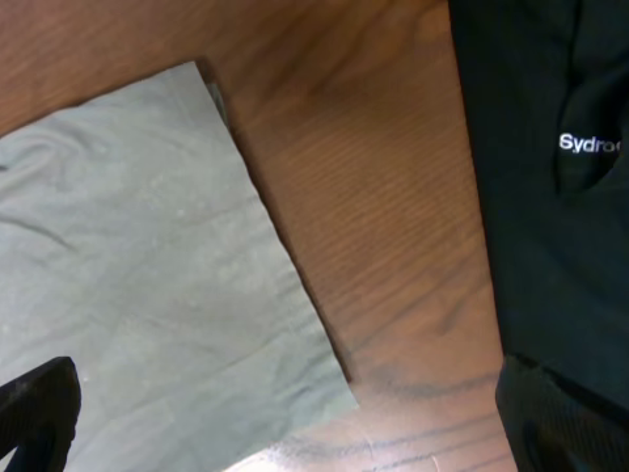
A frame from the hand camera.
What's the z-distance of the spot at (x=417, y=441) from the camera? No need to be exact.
That's 11 inches.

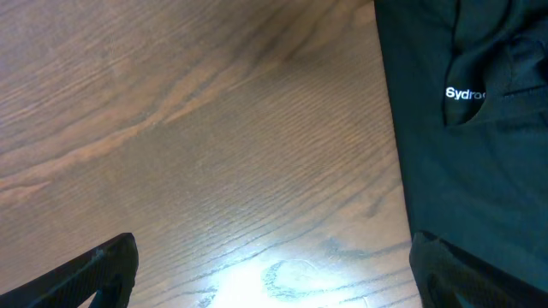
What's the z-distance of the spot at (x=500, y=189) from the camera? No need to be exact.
That's 10 inches.

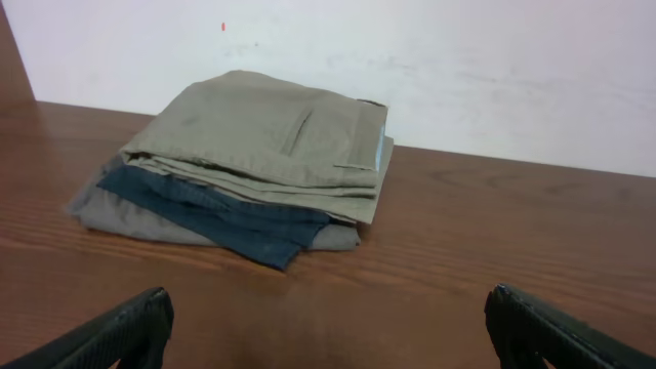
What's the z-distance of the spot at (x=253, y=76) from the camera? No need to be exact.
That's 20 inches.

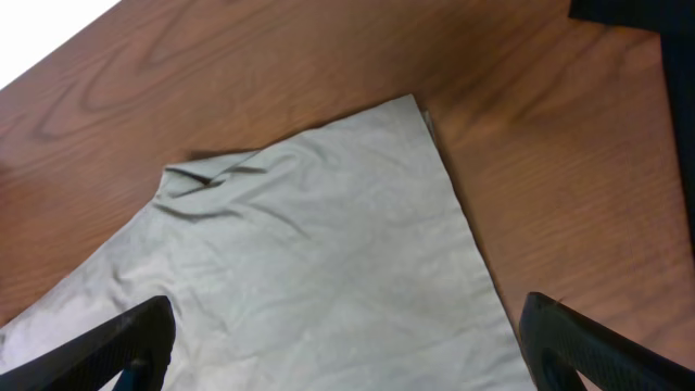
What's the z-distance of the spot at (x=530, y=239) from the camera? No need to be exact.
That's 10 inches.

